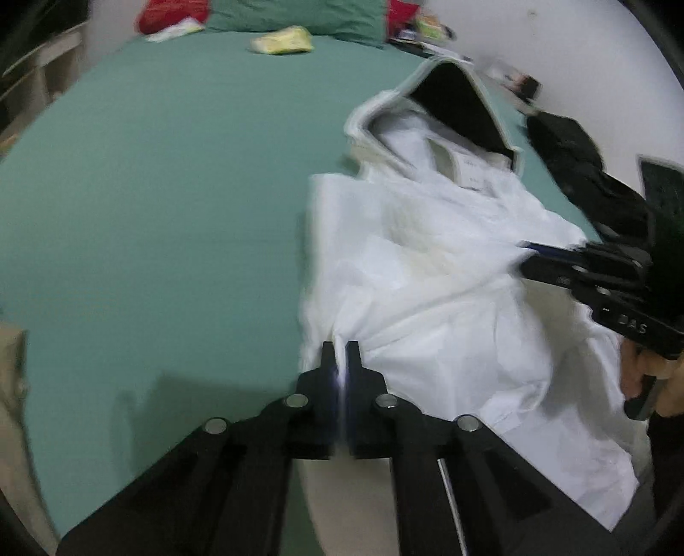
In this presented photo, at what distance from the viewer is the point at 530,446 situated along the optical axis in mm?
115

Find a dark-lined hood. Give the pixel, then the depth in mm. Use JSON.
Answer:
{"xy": [452, 99], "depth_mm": 216}

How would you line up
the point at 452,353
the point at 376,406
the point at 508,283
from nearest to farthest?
the point at 376,406 → the point at 452,353 → the point at 508,283

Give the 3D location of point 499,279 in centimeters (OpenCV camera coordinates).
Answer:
(10.0, 0.0, 14.3)

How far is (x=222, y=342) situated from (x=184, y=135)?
188 millimetres

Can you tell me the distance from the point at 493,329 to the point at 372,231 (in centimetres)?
9.3

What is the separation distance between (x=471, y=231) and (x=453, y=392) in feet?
0.337

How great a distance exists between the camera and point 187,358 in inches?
4.05

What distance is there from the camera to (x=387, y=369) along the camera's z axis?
4.62 inches

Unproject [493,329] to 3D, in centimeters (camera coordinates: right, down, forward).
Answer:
(9.1, 3.0, 13.4)

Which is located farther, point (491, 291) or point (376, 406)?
point (491, 291)

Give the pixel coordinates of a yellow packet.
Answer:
[281,41]

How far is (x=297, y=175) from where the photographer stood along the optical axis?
0.576 feet

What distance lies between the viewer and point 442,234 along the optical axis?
149 millimetres

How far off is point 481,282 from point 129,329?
0.195 meters

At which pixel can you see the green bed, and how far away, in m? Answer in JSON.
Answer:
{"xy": [170, 192], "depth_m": 0.145}

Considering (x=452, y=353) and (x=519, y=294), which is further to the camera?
(x=519, y=294)

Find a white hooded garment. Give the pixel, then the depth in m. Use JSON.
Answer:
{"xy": [449, 273], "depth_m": 0.139}

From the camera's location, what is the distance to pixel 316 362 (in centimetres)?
11.4

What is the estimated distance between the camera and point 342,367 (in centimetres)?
10.5

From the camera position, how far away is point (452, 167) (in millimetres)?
203
